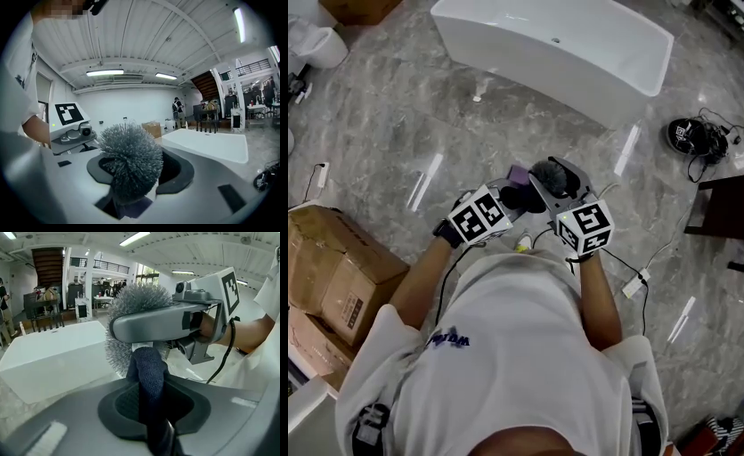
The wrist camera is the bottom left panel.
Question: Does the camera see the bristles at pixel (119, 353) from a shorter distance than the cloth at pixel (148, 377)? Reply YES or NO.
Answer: NO

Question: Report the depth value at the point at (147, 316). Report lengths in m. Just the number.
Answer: 0.074

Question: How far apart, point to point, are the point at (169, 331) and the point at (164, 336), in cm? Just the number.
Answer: 0.7

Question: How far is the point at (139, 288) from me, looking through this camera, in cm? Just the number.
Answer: 8.0

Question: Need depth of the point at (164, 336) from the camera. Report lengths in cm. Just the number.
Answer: 8.3

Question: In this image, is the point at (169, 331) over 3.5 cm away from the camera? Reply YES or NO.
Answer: YES

